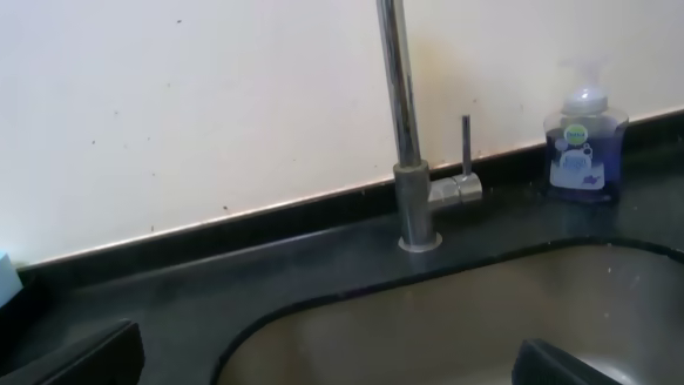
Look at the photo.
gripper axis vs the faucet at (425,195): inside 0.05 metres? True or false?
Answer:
false
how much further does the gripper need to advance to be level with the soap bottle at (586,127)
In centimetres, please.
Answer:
approximately 31 centimetres
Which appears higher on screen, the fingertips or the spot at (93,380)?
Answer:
the fingertips
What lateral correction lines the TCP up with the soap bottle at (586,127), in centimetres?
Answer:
right: 26 centimetres
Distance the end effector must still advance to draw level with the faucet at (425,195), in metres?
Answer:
approximately 0.27 metres
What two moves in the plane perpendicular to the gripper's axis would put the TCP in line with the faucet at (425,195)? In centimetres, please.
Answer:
right: 9 centimetres; down: 9 centimetres
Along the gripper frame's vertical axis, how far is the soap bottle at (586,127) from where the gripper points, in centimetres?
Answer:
down: 3 centimetres
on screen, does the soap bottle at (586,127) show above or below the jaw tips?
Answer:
above
